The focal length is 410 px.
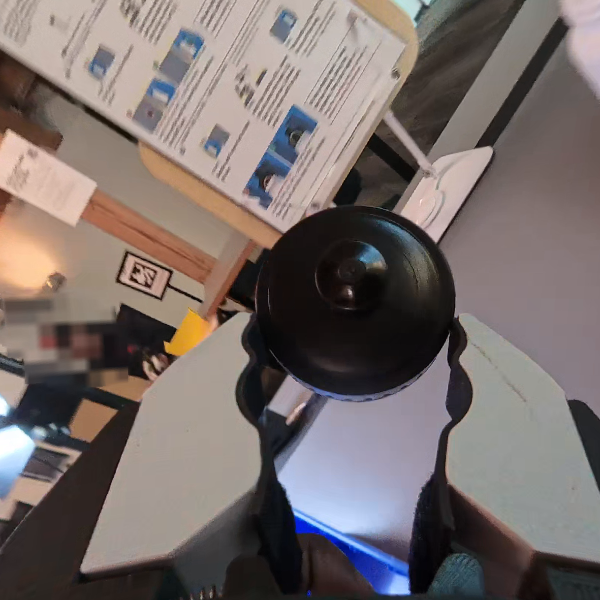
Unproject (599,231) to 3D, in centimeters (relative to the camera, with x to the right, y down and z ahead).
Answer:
(25.9, -5.7, 32.7)

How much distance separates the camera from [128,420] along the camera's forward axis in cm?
8.9

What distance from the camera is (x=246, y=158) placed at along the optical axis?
0.553 m

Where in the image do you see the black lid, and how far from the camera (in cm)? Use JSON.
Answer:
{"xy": [352, 301], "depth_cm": 11.6}

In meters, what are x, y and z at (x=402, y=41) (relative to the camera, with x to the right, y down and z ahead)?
(0.137, -0.321, 0.548)

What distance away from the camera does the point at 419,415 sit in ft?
1.323

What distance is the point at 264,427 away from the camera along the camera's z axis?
626 millimetres

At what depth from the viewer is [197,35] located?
0.547 m

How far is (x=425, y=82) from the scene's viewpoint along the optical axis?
3411mm

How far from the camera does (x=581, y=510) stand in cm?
5.7

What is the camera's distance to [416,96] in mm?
3441

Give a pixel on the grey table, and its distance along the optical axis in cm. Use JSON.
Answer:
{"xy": [581, 334], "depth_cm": 28.9}

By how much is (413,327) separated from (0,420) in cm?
75.7

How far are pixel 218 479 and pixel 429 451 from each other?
1.124 ft

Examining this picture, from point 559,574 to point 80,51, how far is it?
66.1cm

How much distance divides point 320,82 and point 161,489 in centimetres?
56.3
